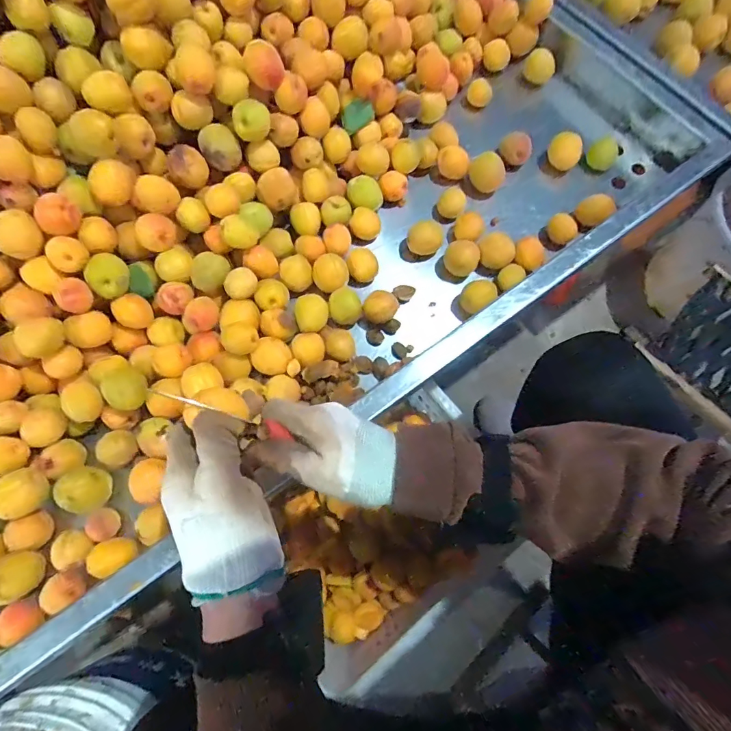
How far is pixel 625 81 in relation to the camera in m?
0.56

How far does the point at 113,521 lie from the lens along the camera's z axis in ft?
1.37

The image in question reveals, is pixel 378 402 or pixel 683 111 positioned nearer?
pixel 378 402

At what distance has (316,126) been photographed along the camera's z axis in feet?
1.66

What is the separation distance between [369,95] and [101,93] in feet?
0.94

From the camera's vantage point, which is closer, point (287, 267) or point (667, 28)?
point (287, 267)

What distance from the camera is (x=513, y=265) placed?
49.4cm

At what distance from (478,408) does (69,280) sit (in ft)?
2.35

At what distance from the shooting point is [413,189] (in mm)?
732

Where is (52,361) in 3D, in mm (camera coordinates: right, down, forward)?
(-314, -4, 426)

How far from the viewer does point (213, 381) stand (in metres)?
0.42

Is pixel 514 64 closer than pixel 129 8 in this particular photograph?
No

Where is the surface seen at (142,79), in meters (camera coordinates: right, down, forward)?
(-0.225, -0.289, 0.429)

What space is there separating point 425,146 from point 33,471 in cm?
56.9

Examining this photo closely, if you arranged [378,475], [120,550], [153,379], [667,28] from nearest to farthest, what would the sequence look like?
[378,475], [120,550], [153,379], [667,28]

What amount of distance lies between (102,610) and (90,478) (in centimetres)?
12.0

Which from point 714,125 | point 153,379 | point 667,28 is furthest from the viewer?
point 667,28

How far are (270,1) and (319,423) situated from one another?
1.583 feet

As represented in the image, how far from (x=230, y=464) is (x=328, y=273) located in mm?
262

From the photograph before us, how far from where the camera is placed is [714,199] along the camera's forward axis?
0.72m

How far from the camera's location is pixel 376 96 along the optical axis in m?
0.52

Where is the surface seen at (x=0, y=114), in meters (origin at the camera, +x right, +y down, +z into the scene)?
(-0.344, -0.236, 0.400)

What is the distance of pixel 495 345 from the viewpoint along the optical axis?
0.90m
